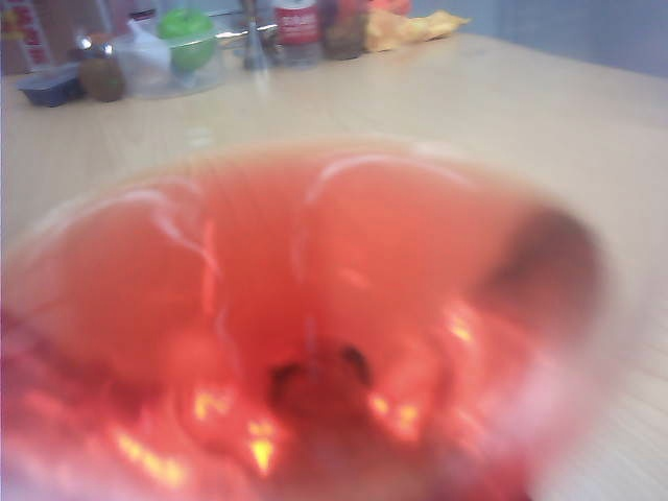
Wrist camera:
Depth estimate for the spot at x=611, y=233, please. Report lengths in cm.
28.6cm.
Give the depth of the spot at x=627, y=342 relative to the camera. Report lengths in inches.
8.3in.
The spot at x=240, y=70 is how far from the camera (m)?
0.789m.
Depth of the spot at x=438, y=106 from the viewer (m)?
0.530m.
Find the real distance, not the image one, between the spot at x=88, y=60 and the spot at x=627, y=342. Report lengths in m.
0.726m.
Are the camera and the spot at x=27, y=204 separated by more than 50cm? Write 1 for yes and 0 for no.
0
